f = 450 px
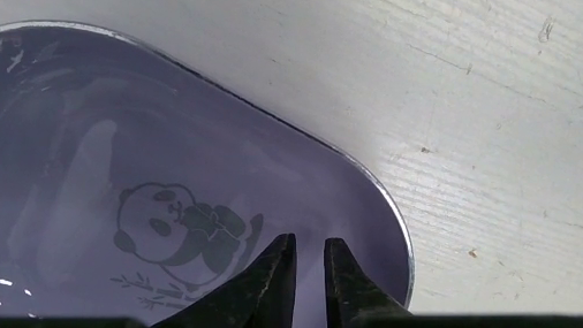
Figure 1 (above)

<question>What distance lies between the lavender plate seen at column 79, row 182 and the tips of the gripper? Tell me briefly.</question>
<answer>3.2 inches away.</answer>
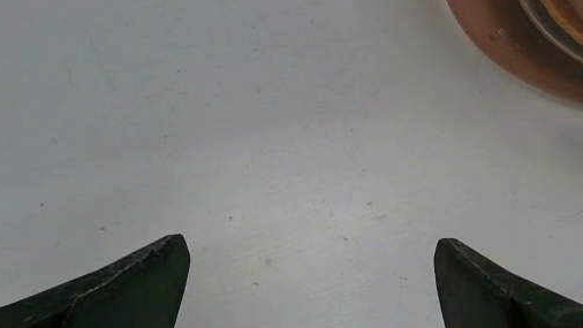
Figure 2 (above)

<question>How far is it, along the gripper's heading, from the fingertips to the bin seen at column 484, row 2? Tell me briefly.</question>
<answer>Roughly 15.1 inches.</answer>
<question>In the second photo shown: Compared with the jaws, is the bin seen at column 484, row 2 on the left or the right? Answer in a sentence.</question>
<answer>I'd say right.</answer>
